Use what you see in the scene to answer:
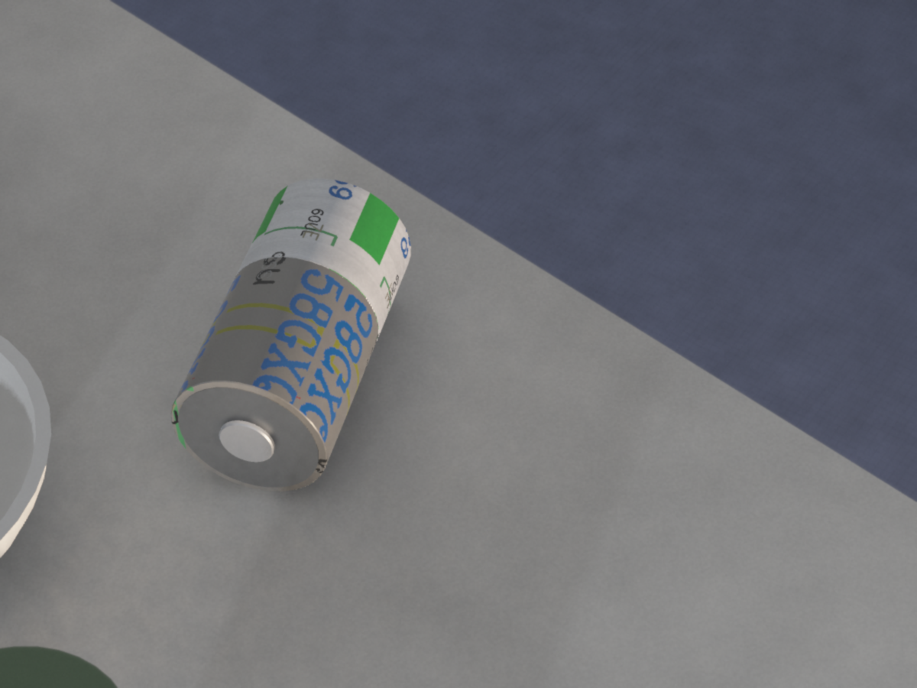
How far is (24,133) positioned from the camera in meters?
0.484

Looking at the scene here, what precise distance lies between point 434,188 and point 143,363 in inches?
78.22

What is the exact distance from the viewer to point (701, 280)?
2280 mm

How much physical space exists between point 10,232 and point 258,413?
108 mm

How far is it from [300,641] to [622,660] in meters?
0.062

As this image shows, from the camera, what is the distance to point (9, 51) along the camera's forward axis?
507mm

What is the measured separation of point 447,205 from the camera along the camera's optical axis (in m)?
2.384

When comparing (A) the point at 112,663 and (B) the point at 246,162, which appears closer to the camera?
(A) the point at 112,663

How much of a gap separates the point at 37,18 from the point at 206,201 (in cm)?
8.9

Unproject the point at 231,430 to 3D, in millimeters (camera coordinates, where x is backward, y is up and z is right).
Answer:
(-389, -17, -45)

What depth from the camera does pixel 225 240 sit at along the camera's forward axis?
0.455m

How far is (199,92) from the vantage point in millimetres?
493

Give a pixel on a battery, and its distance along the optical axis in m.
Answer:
(293, 336), 0.389 m

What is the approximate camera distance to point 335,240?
40.7 centimetres

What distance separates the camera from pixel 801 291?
2.262 metres

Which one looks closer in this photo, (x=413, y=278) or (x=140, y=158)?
(x=413, y=278)

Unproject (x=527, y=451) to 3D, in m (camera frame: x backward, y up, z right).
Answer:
(-0.408, -0.022, 0.014)

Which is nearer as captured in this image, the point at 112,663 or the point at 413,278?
the point at 112,663
